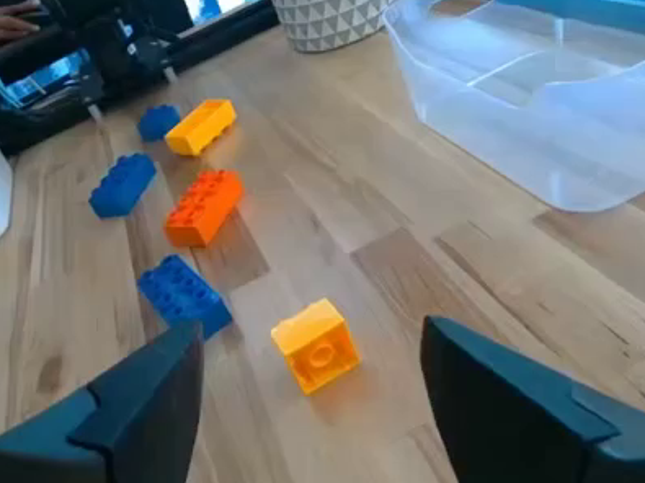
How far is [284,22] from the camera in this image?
583 millimetres

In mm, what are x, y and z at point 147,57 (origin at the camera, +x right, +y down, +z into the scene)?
(-224, -235, 658)

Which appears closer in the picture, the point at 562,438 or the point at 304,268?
the point at 562,438

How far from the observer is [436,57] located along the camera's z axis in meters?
0.503

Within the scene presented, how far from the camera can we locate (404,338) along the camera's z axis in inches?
10.55

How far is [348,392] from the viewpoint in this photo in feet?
0.829

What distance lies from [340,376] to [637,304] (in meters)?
0.136

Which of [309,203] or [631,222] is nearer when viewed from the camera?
[631,222]

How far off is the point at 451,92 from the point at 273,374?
204 millimetres

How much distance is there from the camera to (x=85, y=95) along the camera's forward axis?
66.3 centimetres

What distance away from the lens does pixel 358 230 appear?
342mm

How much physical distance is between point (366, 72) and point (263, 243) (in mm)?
247

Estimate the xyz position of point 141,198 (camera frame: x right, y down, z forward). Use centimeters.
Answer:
(-16.3, -3.9, 46.2)

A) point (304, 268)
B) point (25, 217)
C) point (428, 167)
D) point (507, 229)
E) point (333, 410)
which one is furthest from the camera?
point (25, 217)

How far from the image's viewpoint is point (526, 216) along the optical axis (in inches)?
12.20

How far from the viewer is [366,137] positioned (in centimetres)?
42.8

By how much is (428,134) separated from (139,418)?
370mm

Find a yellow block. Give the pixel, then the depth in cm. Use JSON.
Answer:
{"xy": [317, 345], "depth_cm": 24.4}
